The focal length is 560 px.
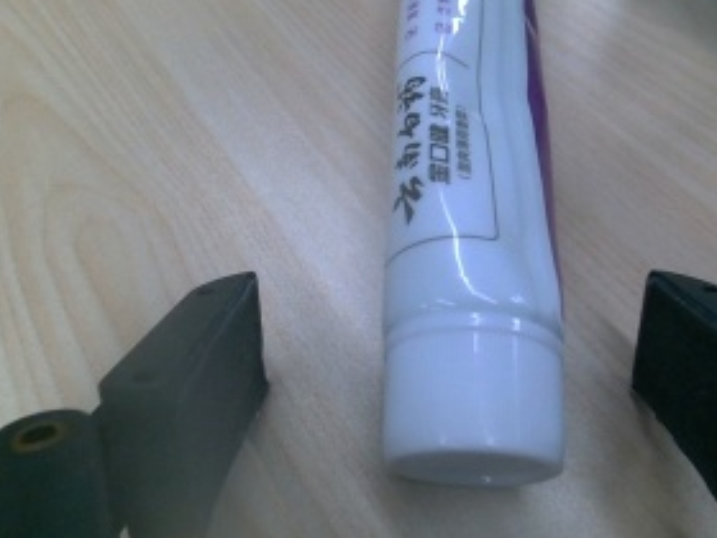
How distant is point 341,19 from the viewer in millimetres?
160

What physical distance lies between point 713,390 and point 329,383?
6.4cm

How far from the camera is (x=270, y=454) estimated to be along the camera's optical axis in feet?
0.329

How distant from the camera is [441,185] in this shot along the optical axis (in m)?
0.091

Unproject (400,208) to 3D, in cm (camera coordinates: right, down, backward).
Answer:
(0.7, -1.0, -9.4)

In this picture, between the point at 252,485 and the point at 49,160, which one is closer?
the point at 252,485

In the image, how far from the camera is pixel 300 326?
0.112 meters

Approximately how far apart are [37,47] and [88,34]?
14 mm

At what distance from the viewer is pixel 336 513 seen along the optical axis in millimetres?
94

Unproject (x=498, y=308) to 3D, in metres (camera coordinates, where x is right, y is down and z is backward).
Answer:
(0.021, 0.006, -0.081)

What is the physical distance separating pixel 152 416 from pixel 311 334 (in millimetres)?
51

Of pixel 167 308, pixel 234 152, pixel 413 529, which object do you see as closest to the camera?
pixel 413 529

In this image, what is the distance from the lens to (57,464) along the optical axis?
5.6cm

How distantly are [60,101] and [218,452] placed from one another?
0.118 m

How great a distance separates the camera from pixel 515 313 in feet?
0.266

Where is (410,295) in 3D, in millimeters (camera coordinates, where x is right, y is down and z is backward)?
(8, 4, -85)

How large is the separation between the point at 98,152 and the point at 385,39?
0.263 ft

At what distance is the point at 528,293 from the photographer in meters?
0.084

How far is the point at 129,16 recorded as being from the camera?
167 millimetres

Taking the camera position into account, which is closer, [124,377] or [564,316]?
[124,377]

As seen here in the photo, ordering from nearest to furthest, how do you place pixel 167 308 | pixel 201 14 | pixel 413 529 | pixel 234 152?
pixel 413 529, pixel 167 308, pixel 234 152, pixel 201 14

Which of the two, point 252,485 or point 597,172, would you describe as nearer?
point 252,485

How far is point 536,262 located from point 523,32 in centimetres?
5.9
